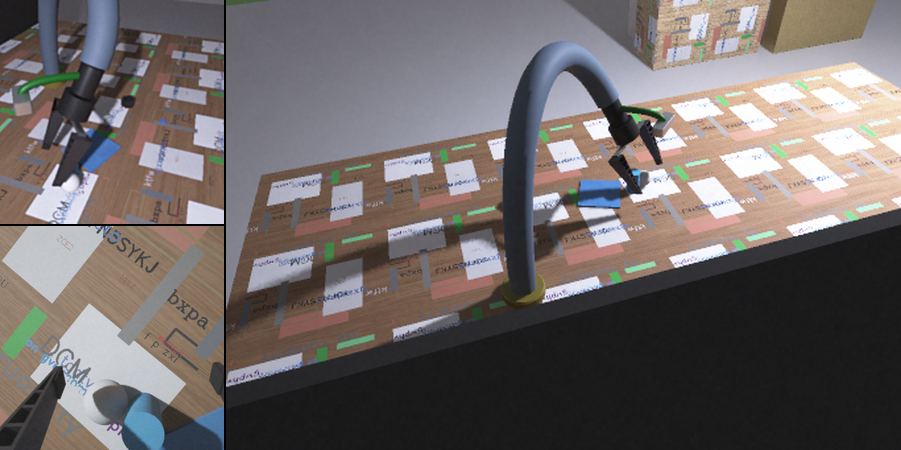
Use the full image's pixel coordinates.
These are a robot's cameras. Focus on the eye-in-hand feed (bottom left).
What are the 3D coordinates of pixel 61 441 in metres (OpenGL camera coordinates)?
(-0.051, -0.106, -0.208)

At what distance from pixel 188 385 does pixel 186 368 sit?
0.054ft

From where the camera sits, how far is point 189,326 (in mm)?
188

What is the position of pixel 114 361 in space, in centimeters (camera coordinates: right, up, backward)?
(0.3, -2.4, -20.1)

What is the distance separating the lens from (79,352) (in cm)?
20.8

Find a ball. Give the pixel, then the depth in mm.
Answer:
[105,402], 161 mm

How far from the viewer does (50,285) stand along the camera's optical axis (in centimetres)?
21.6

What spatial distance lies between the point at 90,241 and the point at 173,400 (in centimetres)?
18.4

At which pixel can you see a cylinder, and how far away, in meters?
(143, 424), 0.137 meters

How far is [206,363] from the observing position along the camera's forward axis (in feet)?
0.603

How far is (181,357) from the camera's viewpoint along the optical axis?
188 mm

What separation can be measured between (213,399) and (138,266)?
0.151m

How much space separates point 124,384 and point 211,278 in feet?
0.443

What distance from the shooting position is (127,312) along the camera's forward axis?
20.0cm

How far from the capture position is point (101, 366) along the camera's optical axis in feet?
0.666

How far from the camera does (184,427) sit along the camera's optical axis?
18.1 centimetres
